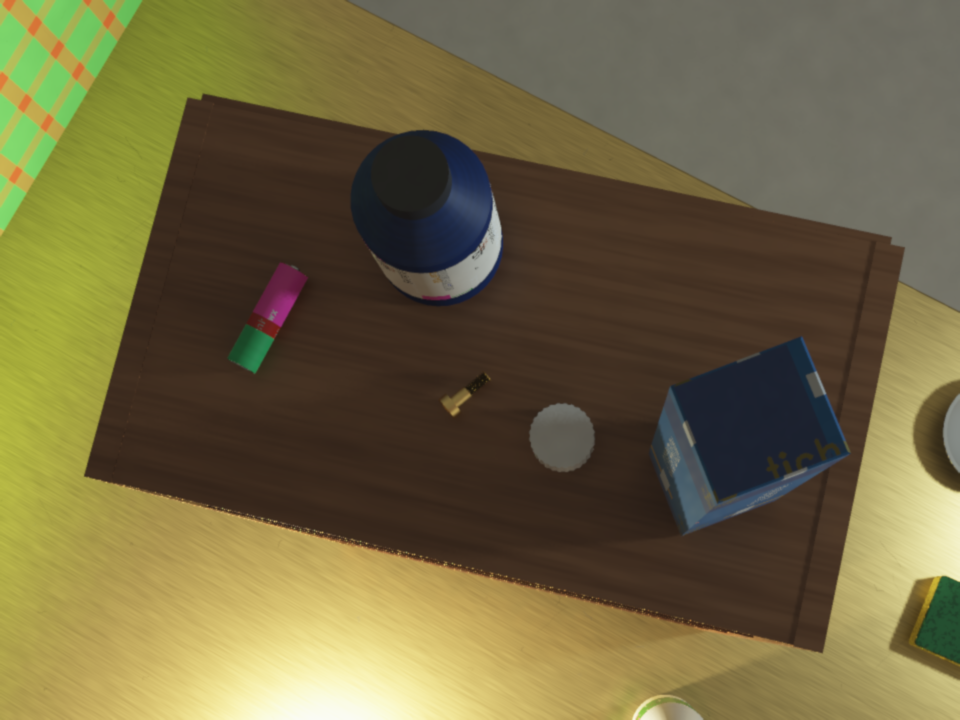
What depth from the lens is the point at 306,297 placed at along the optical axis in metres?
0.707

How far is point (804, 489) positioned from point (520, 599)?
0.728 meters

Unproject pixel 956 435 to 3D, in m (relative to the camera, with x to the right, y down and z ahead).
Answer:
(0.420, 0.066, 1.364)

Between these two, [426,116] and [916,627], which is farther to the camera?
[426,116]

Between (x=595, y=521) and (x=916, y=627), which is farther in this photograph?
(x=916, y=627)

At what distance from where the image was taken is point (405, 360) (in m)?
0.699

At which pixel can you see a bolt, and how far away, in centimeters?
(462,395), 68.5 centimeters

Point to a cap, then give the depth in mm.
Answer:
[562,437], 668 mm

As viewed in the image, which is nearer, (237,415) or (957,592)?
(237,415)

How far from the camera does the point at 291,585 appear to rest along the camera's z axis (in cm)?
139.6

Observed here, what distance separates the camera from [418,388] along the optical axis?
69.6cm

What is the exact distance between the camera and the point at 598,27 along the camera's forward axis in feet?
7.405

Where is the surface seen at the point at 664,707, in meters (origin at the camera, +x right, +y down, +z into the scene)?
(0.145, 0.273, 1.216)

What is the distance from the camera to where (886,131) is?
2.200 m

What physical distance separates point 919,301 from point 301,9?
639 mm

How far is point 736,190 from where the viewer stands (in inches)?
86.73

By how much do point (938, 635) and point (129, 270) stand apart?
79.8 centimetres

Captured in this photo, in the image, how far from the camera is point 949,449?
133.4 centimetres

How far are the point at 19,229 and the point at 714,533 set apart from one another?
98.0 centimetres
